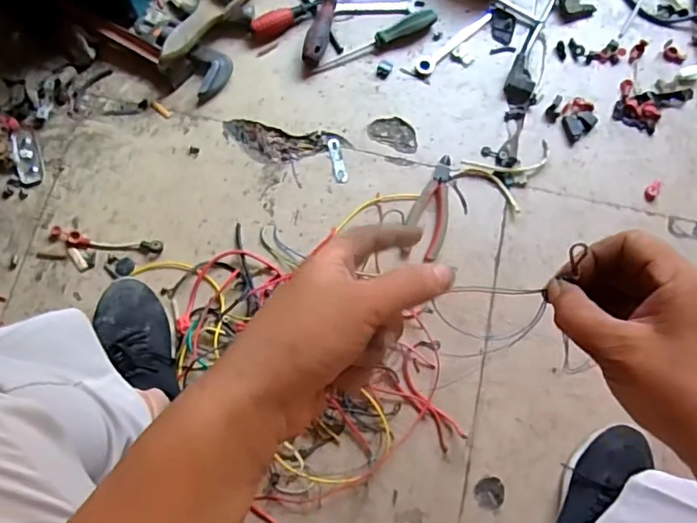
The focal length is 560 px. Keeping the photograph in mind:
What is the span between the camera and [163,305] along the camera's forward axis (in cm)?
69.5

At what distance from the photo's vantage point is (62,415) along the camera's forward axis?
351mm

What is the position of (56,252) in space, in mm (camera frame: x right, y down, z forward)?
(-376, -12, 715)

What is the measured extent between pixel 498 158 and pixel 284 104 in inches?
12.16

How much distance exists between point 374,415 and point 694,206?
52.3 centimetres

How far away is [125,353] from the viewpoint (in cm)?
62.2

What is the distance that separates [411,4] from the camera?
83.1 cm

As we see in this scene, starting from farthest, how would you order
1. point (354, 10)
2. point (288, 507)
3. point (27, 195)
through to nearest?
1. point (354, 10)
2. point (27, 195)
3. point (288, 507)

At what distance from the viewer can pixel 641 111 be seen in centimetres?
79.4

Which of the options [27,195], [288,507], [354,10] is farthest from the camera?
[354,10]

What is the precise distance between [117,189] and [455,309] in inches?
18.64

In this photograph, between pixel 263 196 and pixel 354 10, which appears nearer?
pixel 263 196

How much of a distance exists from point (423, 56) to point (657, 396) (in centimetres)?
66.1

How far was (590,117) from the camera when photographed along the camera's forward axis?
78.7cm

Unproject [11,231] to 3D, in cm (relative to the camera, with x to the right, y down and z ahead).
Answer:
(-43.7, -3.9, 72.2)

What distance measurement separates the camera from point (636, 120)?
0.790 meters

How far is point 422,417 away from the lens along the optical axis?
67.6cm

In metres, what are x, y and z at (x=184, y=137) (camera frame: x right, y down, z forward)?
(-0.226, -0.171, 0.768)

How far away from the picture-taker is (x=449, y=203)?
0.751 metres

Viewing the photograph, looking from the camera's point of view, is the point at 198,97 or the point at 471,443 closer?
the point at 471,443

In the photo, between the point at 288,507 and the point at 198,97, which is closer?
the point at 288,507

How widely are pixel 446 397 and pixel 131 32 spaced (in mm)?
659

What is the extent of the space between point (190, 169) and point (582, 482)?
2.040 ft
